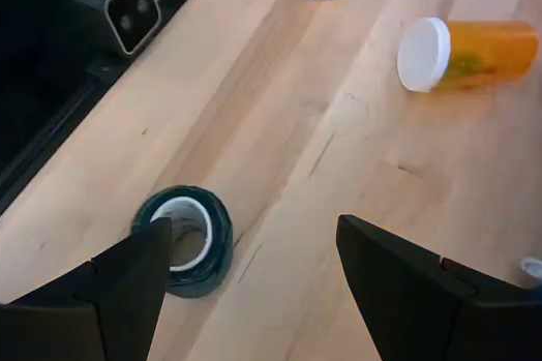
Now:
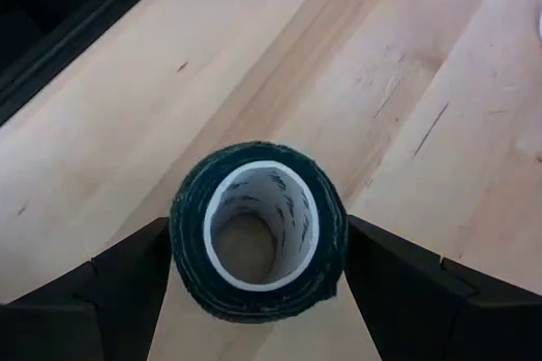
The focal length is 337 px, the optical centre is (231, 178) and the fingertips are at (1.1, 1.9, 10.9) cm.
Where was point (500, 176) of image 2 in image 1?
[370, 183]
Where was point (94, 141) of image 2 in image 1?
[86, 194]
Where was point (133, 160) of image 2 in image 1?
[113, 205]
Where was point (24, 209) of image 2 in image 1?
[43, 245]
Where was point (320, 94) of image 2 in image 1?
[242, 139]
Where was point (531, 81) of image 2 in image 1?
[394, 111]
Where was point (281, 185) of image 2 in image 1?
[196, 210]
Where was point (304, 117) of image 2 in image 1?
[231, 157]
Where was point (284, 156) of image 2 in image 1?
[193, 193]
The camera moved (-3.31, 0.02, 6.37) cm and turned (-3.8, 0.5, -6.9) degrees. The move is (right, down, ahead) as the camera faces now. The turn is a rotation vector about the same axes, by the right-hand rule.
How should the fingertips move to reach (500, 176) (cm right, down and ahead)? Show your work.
Same point in image 1: (370, 183)
Lens distortion: small
Without the rotation = (370, 183) rotated by (3.8, -0.5, 6.9) degrees = (366, 177)
Disparity in x = 366 - 500 = -134 px
Pixels from centre = 366 - 231 = 135 px
Depth = (focal length × move right - pixels from centre × move ahead) / disparity = (337 × (-3.31) - 135 × 6.37) / (-134) = (-1115.47 - 859.95) / (-134) = -1975.42 / (-134) = 14.7 cm
Right of the camera ≈ 11.9 cm
Down from the camera ≈ -0.1 cm
From the fingertips = (right, down, depth) - fingertips = (11.9, -0.1, 14.7) - (1.1, 1.9, 10.9) = (10.8, -2.0, 3.8) cm
Between the fingers? no
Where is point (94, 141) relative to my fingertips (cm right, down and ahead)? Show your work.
Same point in image 1: (86, 194)
Lens distortion: small, but the shift is too small to rely on once the turn is undone
Depth by eye ≈ 14.5 cm
Right of the camera = (x - centre x) × depth / focal length = (94 - 231) × 14.5 / 337 = -5.9 cm
Down from the camera = (y - centre y) × depth / focal length = (141 - 178) × 14.5 / 337 = -1.6 cm
From the fingertips = (right, down, depth) - fingertips = (-5.9, -1.6, 14.5) - (1.1, 1.9, 10.9) = (-7.0, -3.5, 3.6) cm
Between the fingers? no
